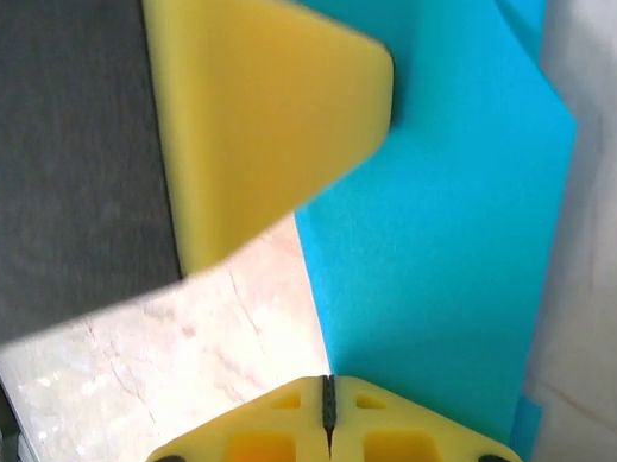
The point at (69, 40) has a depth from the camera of 4 cm.
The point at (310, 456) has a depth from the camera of 6 cm.
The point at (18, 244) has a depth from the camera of 5 cm.
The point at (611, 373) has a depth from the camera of 6 cm.
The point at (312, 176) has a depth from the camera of 6 cm.
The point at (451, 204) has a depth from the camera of 7 cm.
